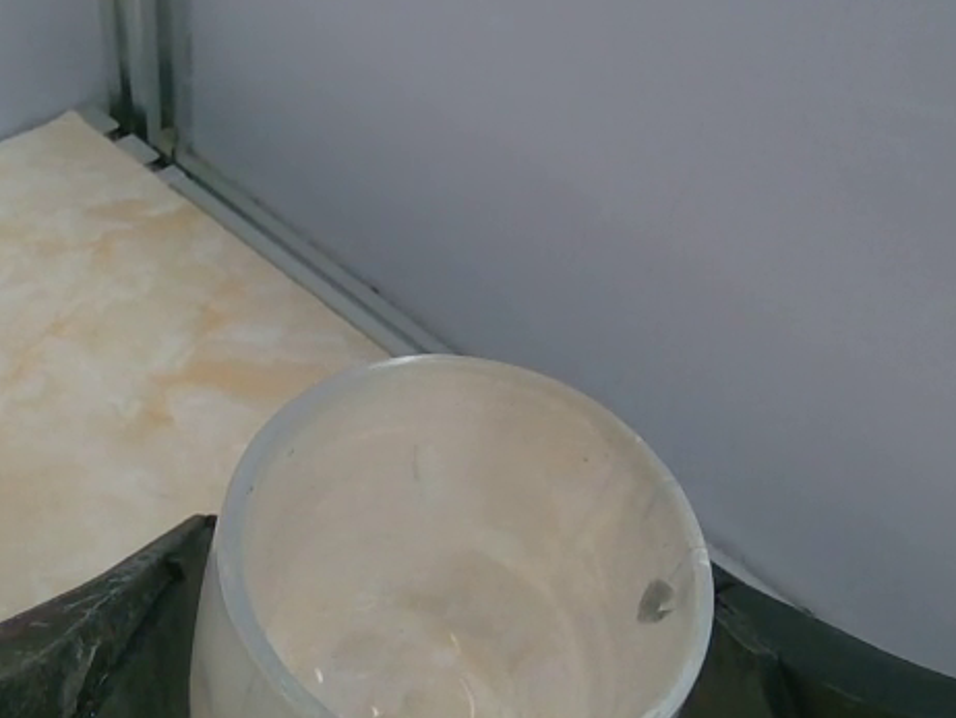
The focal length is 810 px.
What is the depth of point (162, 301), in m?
0.334
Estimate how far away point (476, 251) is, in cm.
37.1
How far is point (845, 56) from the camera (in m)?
0.238
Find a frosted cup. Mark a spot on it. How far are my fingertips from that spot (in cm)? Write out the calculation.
Where the fingertips would meet: pixel (426, 545), depth ≈ 14.9 cm
Frosted cup: pixel (458, 605), depth ≈ 15.7 cm
Ahead = object depth - fingertip depth = 15.7 - 14.9 = 0.8 cm
Right of the fingertips ≈ 0.6 cm
Down from the fingertips ≈ 1.3 cm
Distance = √(ahead² + right² + down²) = √(0.8² + 0.6² + 1.3²) = 1.6 cm
